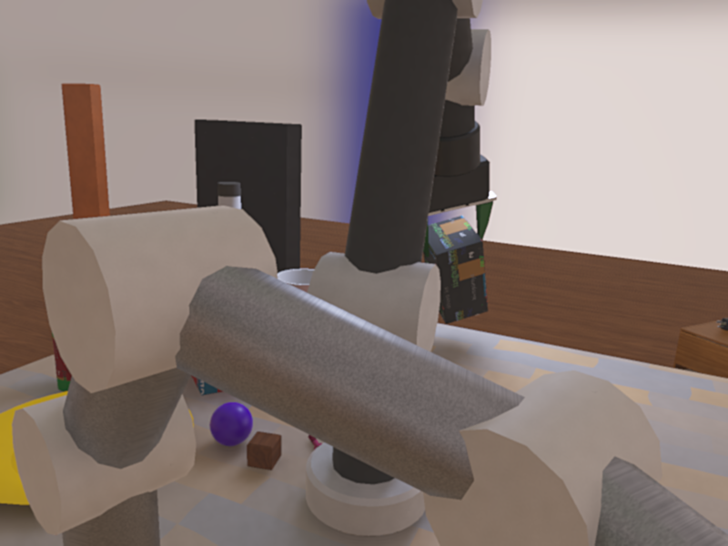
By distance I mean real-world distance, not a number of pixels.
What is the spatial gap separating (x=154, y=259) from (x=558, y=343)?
2787 mm

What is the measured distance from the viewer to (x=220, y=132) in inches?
90.26

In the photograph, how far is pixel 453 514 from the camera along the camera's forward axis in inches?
8.65

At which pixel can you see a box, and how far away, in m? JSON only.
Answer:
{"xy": [458, 268], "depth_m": 0.779}

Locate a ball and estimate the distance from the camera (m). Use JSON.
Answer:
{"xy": [231, 424], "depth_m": 0.561}

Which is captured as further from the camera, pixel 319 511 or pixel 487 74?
pixel 487 74

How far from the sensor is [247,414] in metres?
0.575

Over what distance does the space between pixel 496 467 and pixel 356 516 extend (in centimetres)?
28.6

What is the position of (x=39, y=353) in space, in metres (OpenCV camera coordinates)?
(-1.361, 0.338, 2.426)

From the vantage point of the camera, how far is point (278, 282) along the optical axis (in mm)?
240

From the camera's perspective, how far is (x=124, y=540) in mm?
317

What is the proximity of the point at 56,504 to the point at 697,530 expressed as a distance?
0.275 metres

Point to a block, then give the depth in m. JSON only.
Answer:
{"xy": [264, 450], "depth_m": 0.539}

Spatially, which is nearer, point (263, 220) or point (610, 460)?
point (610, 460)

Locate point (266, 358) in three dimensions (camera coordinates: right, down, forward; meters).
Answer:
(-0.037, 0.032, 0.218)

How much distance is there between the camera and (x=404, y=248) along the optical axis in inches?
17.44

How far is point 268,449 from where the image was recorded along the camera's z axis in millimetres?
537

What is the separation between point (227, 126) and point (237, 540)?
2027 millimetres

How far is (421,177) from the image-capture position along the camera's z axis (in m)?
0.451

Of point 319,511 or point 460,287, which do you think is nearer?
point 319,511
